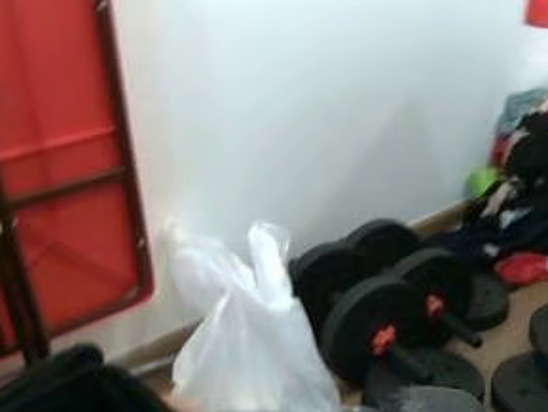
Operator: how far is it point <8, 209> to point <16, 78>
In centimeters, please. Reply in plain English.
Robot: Between point <8, 209> and point <16, 78>, the distance is 17.4 centimeters.
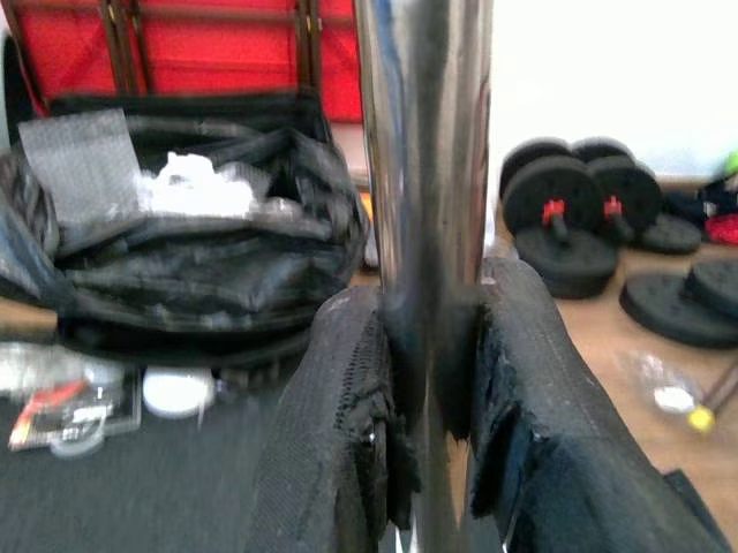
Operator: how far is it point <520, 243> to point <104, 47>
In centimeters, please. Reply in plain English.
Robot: Between point <520, 243> and point <104, 47>, the distance is 96.9 centimeters.
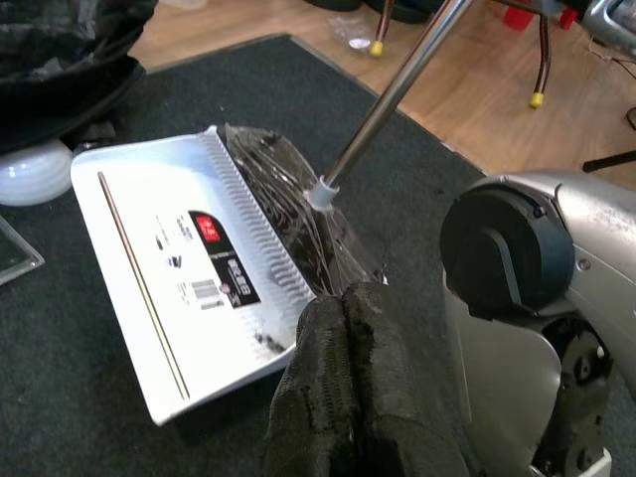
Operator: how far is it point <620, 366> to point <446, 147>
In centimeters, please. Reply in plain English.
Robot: Between point <620, 366> and point <446, 147>, the distance is 58.6 centimeters.
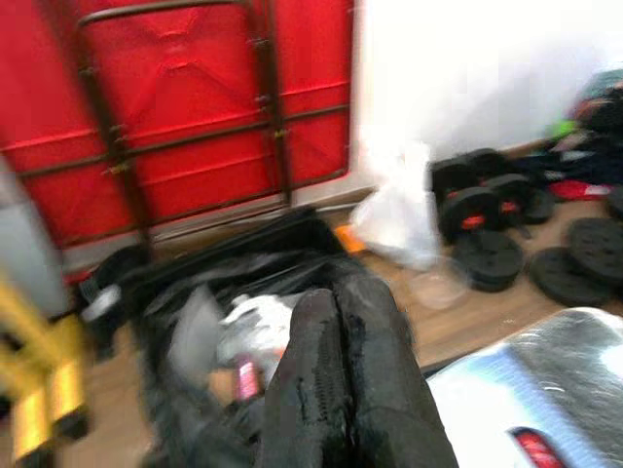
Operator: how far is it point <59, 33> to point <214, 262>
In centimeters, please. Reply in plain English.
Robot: Between point <59, 33> and point <214, 262>, the distance is 52.4 centimeters.
